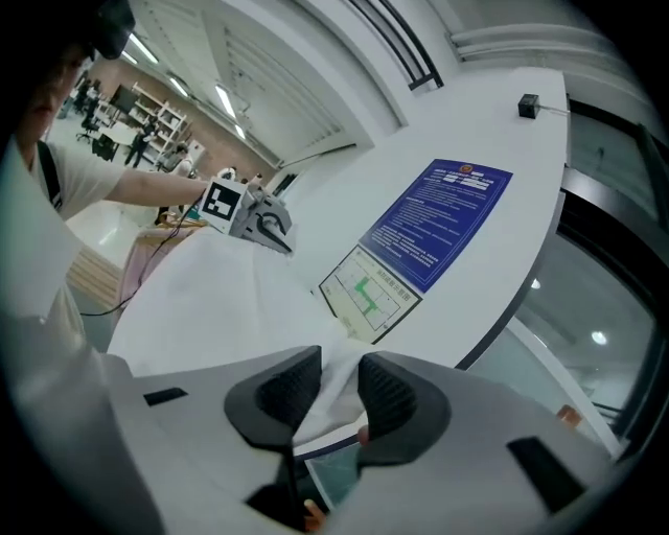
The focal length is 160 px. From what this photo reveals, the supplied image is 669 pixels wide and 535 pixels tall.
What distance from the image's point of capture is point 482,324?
231 mm

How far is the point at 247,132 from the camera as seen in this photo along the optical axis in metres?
3.61

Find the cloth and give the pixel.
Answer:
(210, 303)

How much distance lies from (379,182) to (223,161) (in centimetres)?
638.0

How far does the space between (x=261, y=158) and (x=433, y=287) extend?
654.4 centimetres

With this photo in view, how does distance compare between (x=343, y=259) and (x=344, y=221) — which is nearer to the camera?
(x=343, y=259)

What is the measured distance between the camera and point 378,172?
0.71 metres

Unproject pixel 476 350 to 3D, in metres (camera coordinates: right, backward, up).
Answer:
(0.253, -0.220, -0.151)

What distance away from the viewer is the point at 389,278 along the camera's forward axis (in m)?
0.41

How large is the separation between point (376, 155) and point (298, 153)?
3.10m

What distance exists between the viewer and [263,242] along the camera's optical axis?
0.998 feet

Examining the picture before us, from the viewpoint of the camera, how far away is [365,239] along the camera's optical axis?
0.53 metres

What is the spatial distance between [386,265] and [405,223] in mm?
151

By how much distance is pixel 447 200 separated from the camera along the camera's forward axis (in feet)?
1.27

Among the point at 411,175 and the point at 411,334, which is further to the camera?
the point at 411,175

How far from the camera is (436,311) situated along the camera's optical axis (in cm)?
29.8

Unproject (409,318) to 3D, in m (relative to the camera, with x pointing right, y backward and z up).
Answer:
(0.155, -0.328, -0.109)

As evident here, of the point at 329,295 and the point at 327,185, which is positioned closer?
the point at 329,295
